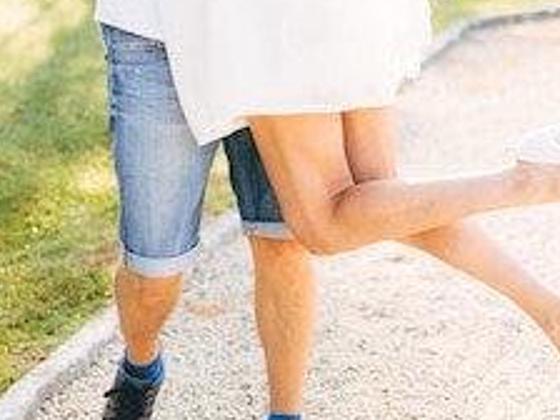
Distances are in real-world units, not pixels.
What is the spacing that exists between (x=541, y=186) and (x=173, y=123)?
0.73m

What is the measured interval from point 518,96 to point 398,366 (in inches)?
121

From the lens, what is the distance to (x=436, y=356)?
361 cm

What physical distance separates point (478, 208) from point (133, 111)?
0.70 meters

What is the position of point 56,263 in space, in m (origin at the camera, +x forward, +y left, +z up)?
(4.35, 0.74, -0.18)

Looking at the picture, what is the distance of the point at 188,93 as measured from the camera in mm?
2407

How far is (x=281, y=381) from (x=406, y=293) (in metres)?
1.24

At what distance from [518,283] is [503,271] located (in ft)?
0.13

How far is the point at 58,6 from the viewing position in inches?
340

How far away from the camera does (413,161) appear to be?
5.39 meters

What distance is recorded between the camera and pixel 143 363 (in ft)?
9.69

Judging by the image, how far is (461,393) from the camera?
3368mm

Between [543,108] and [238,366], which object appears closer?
[238,366]

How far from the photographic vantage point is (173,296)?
9.19ft

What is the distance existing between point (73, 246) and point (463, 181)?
2.37 metres

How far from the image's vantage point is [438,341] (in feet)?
12.2

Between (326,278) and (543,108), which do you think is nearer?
(326,278)

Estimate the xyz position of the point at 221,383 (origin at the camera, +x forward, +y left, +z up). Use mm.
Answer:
(3542, 158, -482)

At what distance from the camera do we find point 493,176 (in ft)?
7.81

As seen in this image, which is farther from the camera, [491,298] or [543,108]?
[543,108]

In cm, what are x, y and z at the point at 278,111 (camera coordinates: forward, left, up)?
(234, 0, 18)
